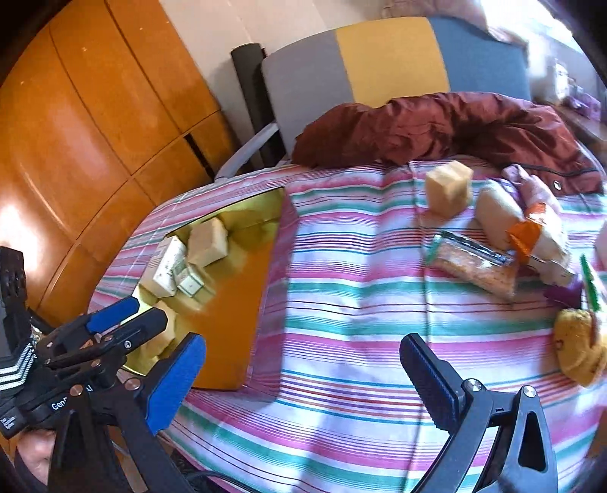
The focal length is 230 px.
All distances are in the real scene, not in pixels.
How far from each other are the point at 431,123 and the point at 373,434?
0.40m

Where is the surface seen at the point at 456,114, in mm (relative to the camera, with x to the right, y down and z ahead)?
(248, -244, 253)

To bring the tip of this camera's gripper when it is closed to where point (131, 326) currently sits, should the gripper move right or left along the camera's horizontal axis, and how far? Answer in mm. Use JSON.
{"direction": "left", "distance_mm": 111}

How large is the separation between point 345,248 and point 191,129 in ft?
4.05

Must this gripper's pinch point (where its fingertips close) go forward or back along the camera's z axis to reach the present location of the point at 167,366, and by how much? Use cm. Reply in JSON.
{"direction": "back", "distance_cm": 5.4}

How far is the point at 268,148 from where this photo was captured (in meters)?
1.04

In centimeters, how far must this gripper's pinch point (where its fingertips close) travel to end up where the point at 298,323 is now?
10.3

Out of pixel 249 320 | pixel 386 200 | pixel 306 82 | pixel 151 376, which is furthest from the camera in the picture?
pixel 306 82

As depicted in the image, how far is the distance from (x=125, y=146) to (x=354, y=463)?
4.006 ft

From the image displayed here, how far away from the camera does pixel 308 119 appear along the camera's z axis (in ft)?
2.77

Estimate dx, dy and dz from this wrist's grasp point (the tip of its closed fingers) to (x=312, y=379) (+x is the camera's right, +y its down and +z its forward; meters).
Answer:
(0.008, 0.063, 0.059)

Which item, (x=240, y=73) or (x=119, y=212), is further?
(x=240, y=73)

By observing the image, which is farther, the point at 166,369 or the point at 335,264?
the point at 335,264

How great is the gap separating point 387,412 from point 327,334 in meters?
0.09

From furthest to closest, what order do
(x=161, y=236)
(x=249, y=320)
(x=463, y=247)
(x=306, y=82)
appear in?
(x=306, y=82), (x=161, y=236), (x=249, y=320), (x=463, y=247)

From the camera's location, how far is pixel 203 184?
1.16 m

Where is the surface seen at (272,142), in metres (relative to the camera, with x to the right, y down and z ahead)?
(-0.143, -0.602, 1.011)

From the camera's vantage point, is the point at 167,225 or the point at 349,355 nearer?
the point at 349,355

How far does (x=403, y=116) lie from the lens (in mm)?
265

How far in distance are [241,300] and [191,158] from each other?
112.4 centimetres

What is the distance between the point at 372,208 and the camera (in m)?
0.31

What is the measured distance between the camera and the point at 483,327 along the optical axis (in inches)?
6.11

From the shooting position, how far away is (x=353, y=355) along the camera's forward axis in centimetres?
19.0

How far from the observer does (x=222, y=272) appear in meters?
0.33

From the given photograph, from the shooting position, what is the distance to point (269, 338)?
191mm

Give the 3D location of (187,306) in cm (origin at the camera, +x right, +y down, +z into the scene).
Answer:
(-17.2, 6.0, 31.7)

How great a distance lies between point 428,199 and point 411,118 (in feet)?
0.45
